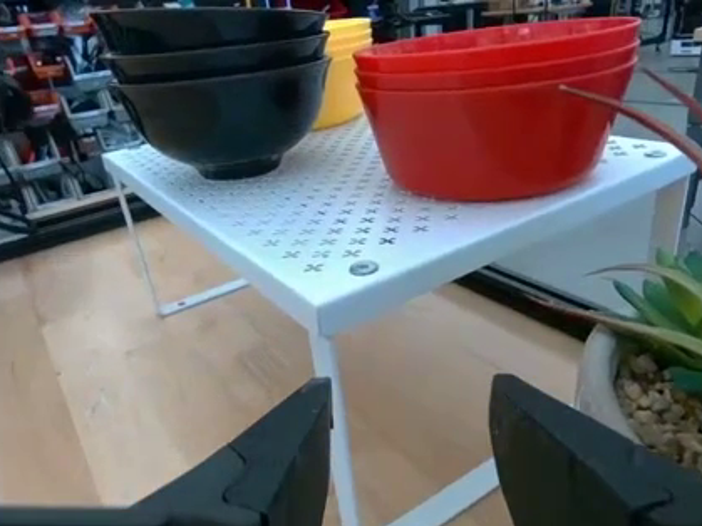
In the wrist-mounted camera's picture, how far above or below the tool's aim does the red bowl seen at (503,143) appear? Reply in plain English.
=> About 4.1 cm up.
How far past the fingertips, in the pointing direction, is the red bowl seen at (503,143)? Reply in plain English.
=> 11.9 cm along the approach axis.
Estimate how far from the lens the yellow bowl seen at (342,106) is. Reply in plain English.
=> It's 38.6 cm away.
